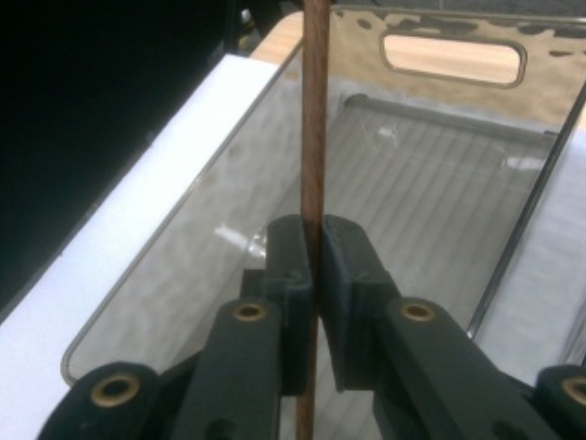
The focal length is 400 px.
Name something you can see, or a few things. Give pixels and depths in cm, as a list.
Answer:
- stick [310,138]: 8.2 cm

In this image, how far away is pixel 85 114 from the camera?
354mm

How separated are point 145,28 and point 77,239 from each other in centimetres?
20.6

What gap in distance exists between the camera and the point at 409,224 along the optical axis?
9.70 inches

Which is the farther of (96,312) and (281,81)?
(281,81)

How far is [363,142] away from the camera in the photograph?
288mm

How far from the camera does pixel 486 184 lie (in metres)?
0.243

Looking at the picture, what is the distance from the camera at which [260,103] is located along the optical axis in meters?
0.239

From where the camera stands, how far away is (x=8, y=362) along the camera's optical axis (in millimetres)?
295

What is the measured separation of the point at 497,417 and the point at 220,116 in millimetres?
343

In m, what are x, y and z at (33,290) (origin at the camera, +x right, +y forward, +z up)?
(-0.219, 0.325, -0.060)

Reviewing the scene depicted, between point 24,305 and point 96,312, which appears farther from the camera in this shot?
point 24,305

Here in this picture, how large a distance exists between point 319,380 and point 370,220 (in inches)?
3.99

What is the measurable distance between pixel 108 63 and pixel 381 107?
24.7 centimetres

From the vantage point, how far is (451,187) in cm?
24.9

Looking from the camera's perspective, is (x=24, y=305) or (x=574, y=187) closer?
(x=574, y=187)

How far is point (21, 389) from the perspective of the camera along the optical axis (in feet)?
0.915

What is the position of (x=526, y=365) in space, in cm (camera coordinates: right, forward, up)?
(11.1, 19.3, -6.9)
